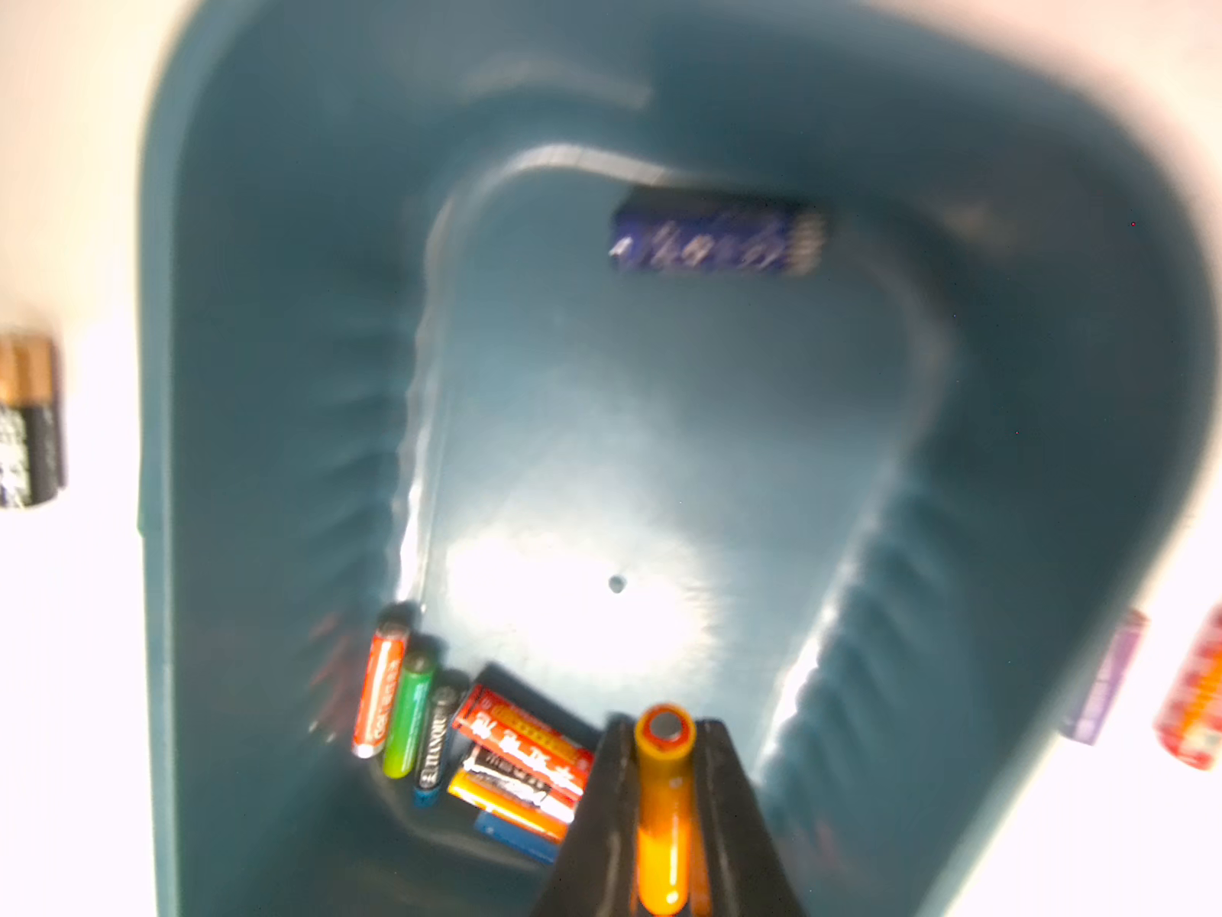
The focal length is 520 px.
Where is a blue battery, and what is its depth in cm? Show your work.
Position in the image: (674, 231)
Endpoints: (611, 229), (825, 234)
Size in the image = sqrt((825 - 611)^2 + (234 - 229)^2) = 214 px
Physical size ≈ 5.2 cm
Depth = focal length * physical size / size in the image = 520 * 5.2 / 214 = 12.6 cm
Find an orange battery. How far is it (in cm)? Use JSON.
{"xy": [663, 730], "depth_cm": 8.5}
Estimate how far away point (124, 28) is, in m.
0.12
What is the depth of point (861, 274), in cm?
12.9
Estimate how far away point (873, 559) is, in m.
0.15
